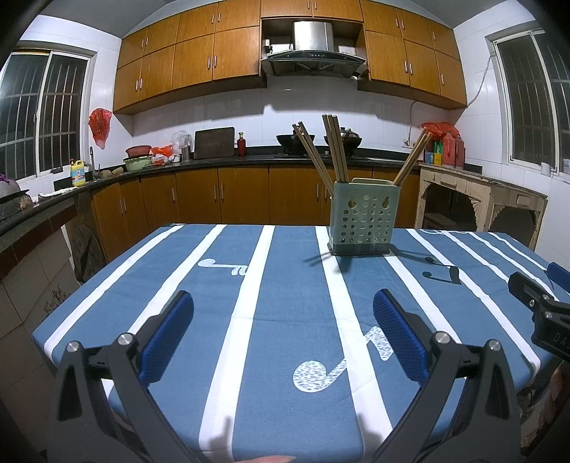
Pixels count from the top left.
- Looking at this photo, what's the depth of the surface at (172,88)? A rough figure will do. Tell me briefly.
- Approximately 145 cm.
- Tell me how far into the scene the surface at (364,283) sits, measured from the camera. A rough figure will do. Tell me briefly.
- Roughly 32 cm from the viewpoint.
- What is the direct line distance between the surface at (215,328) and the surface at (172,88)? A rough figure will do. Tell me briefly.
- Roughly 206 cm.
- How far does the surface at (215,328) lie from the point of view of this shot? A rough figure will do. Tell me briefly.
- Roughly 23 cm from the viewpoint.
